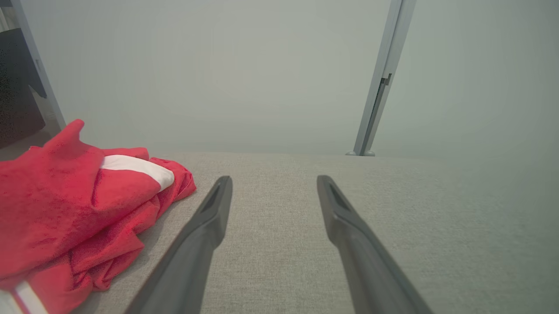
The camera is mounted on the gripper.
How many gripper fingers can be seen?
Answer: Two fingers
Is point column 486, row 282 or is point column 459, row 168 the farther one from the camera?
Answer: point column 459, row 168
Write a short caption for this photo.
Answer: A robot gripper reaches over a grey surface with a crumpled red and white cloth at the left.
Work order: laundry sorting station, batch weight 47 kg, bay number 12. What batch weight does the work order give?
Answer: The work order gives a batch weight of 47 kg.
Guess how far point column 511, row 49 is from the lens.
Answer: 60.8 centimetres.
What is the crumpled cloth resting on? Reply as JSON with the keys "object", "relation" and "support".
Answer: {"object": "crumpled cloth", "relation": "on", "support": "grey surface"}
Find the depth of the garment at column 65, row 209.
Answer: 15.3 centimetres or so.
